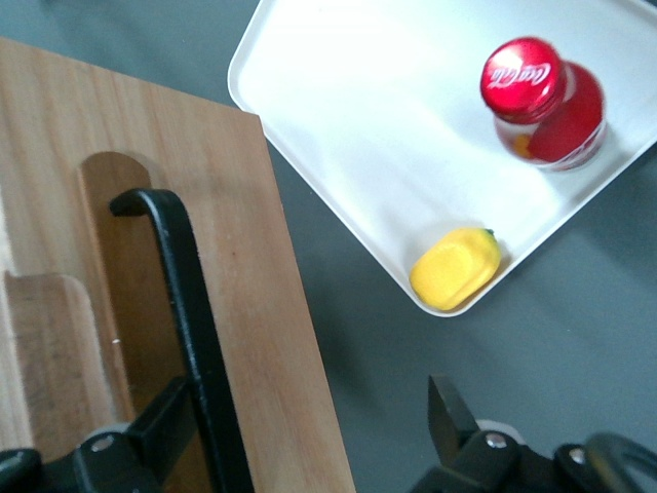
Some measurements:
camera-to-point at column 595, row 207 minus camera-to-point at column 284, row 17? -5.4 inches
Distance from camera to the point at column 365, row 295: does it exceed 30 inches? no
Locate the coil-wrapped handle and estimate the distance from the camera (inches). coil-wrapped handle not visible
